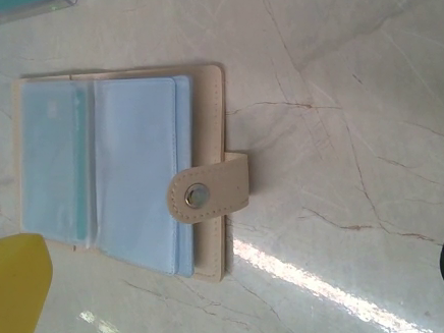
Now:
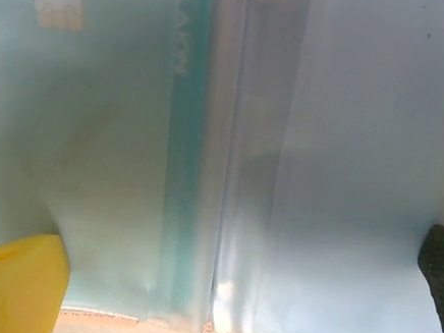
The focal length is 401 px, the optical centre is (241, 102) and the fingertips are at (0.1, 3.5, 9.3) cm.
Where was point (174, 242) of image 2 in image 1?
[77, 199]
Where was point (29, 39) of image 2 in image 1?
[45, 125]
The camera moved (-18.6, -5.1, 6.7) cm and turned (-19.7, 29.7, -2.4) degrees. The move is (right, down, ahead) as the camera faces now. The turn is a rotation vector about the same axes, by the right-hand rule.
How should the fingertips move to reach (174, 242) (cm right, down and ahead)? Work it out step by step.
Match in image 1: (77, 199)
Lens distortion: small
With the camera's turn undone = (77, 199) rotated by (19.7, -29.7, 2.4) degrees = (-264, 52)
Parallax in x = -264 - 174 = -438 px
Pixels from centre = -264 - 241 = -505 px
Depth = (focal length · move right - pixels from centre · move ahead) / parallax = (401 · (-18.6) - (-505) · 6.7) / (-438) = (-7458.6 - (-3383.5)) / (-438) = -4075.1 / (-438) = 9.3 cm
Right of the camera = (x - centre x) · depth / focal length = (174 - 241) · 9.3 / 401 = -1.6 cm
Down from the camera = (y - centre y) · depth / focal length = (242 - 102) · 9.3 / 401 = 3.2 cm
Offset = (right, down, depth) - fingertips = (-1.6, 3.2, 9.3) - (0.1, 3.5, 9.3) = (-1.7, -0.3, 0.0) cm
Would closing now pinch that exact spot? yes
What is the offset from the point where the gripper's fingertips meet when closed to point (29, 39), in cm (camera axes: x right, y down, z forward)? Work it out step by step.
Match in image 1: (45, 125)
Lens distortion: small
With the camera's turn undone = (45, 125) rotated by (19.7, -29.7, 2.4) degrees = (-378, -72)
Parallax in x = -378 - 29 = -407 px
Pixels from centre = -378 - 241 = -619 px
Depth = (focal length · move right - pixels from centre · move ahead) / parallax = (401 · (-18.6) - (-619) · 6.7) / (-407) = (-7458.6 - (-4147.3)) / (-407) = -3311.3 / (-407) = 8.1 cm
Right of the camera = (x - centre x) · depth / focal length = (29 - 241) · 8.1 / 401 = -4.3 cm
Down from the camera = (y - centre y) · depth / focal length = (39 - 102) · 8.1 / 401 = -1.3 cm
Offset = (right, down, depth) - fingertips = (-4.3, -1.3, 8.1) - (0.1, 3.5, 9.3) = (-4.4, -4.8, -1.2) cm
Would closing now pinch that exact spot? no
